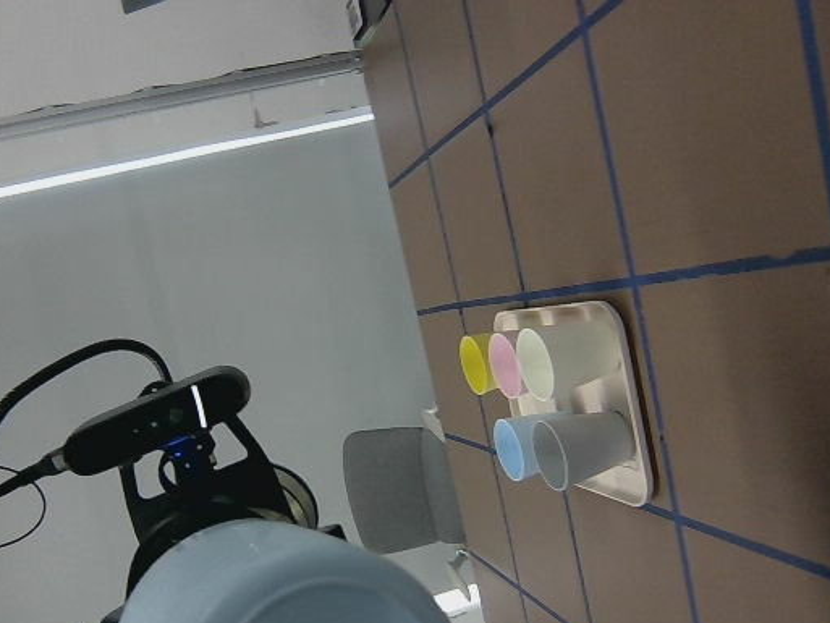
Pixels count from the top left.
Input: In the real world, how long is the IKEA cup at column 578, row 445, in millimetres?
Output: 102 millimetres.
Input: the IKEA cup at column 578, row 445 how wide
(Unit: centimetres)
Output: 6.7 centimetres.
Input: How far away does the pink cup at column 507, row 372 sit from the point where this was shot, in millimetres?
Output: 858 millimetres.
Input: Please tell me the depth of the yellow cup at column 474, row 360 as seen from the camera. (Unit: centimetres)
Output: 95.3 centimetres.
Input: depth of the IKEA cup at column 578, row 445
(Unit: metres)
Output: 0.760 metres.
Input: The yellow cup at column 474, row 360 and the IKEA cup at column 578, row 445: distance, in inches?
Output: 8.9 inches.
